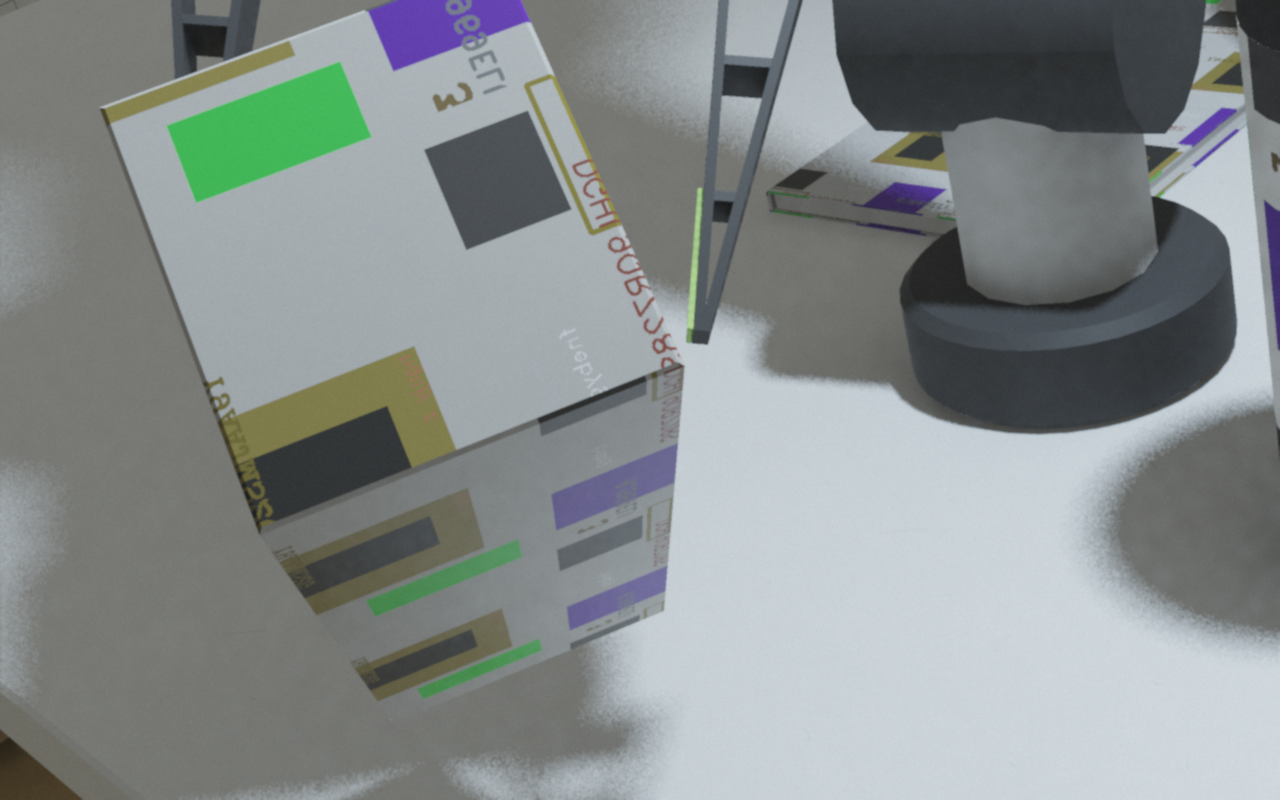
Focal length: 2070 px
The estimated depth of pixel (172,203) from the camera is 32.3 cm.
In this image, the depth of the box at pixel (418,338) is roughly 31.7 cm.
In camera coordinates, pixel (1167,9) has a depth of 62.4 cm.
